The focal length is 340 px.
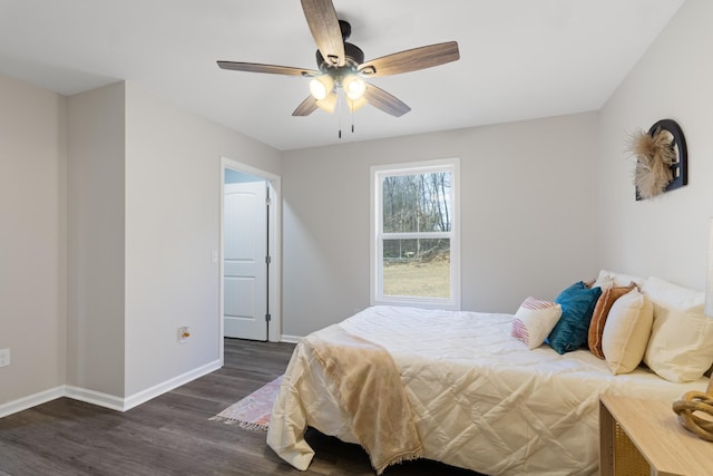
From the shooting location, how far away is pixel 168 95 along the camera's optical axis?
2830 millimetres

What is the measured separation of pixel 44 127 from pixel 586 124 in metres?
4.68

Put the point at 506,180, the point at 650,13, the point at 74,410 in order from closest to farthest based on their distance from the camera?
1. the point at 650,13
2. the point at 74,410
3. the point at 506,180

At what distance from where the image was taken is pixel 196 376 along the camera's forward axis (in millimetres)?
3172

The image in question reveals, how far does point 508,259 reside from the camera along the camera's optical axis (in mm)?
3406

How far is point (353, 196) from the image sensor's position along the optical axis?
13.3 feet

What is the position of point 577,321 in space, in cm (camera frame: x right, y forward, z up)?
(129, 197, -49)

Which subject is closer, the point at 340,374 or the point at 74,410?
the point at 340,374

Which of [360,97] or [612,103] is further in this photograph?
[612,103]

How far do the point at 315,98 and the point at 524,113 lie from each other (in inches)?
86.6

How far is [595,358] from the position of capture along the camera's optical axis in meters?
1.81

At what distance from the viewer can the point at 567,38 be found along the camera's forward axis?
2051 millimetres

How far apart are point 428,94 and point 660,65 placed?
57.1 inches

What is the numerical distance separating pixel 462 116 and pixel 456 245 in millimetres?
1312

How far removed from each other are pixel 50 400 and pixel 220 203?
6.88 feet

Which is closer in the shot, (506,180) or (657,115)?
(657,115)

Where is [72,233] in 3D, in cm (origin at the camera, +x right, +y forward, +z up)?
(-235, 280, 4)

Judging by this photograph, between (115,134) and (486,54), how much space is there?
9.13ft

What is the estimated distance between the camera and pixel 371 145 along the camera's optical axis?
3.98 m

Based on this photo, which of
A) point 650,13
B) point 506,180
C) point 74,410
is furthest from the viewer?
point 506,180

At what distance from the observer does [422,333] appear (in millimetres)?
2377

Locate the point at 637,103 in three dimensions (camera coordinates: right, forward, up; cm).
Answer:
(194, 233, 93)

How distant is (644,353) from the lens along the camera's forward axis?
64.9 inches
